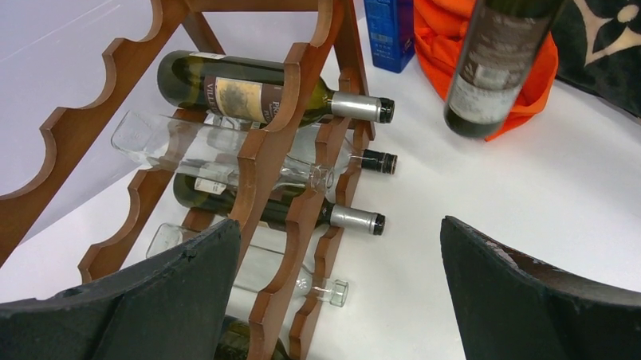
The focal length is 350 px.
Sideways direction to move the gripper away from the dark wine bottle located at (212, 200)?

Right

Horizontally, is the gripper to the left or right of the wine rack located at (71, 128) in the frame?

Right

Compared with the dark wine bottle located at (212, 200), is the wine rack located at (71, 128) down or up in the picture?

Up

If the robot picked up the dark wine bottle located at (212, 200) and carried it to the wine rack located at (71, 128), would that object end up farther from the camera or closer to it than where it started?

Closer

